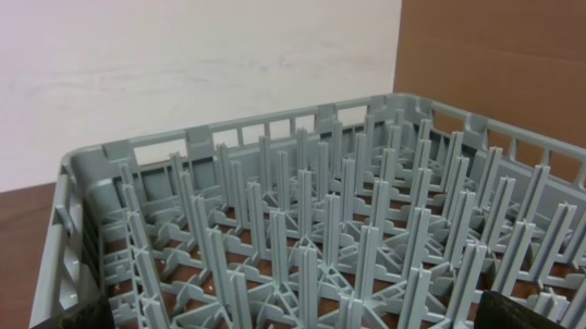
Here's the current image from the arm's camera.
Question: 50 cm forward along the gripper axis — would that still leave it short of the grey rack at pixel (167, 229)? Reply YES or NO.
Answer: NO

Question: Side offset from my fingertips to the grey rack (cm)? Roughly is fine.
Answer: Left 14 cm

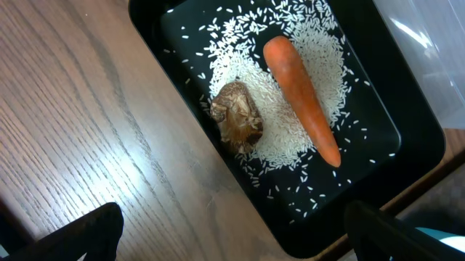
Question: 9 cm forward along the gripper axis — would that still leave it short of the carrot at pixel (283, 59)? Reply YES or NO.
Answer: YES

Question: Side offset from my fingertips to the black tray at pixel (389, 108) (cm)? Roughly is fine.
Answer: Right 17 cm

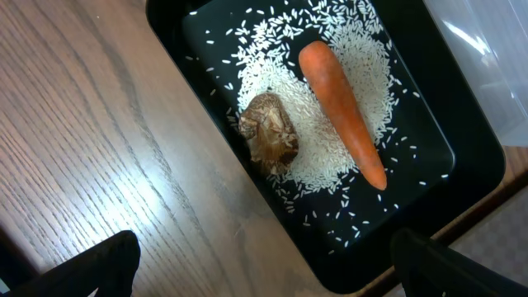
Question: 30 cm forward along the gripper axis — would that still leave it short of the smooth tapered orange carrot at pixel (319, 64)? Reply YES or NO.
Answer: NO

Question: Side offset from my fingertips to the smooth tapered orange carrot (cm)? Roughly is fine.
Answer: Right 4 cm

